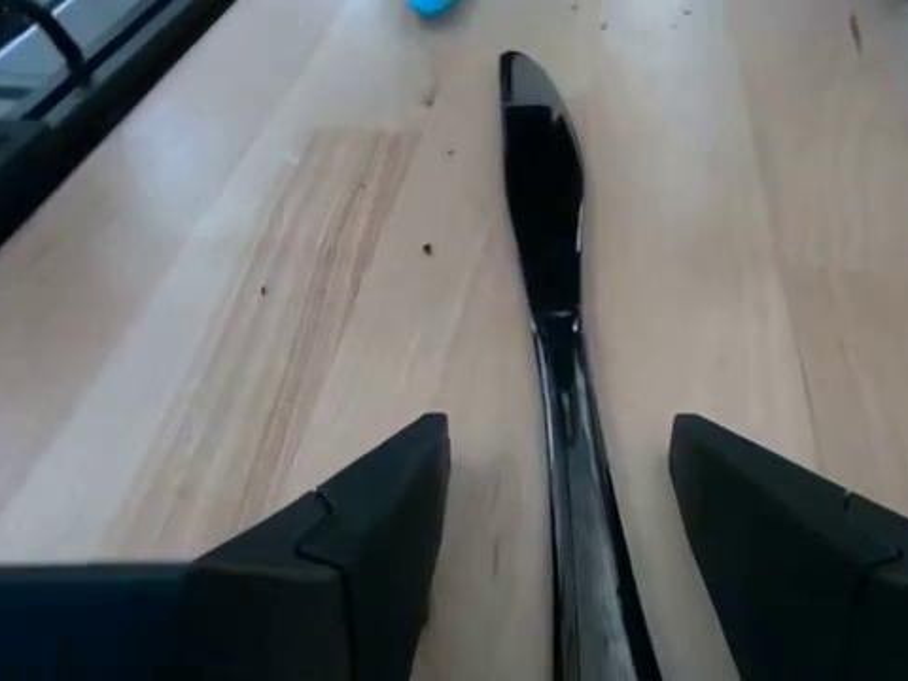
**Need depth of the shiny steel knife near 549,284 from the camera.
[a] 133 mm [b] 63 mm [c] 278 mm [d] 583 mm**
[a] 133 mm

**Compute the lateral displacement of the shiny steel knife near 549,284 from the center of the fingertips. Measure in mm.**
left: 2 mm

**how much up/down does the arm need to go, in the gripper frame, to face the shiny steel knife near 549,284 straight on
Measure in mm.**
up: 20 mm

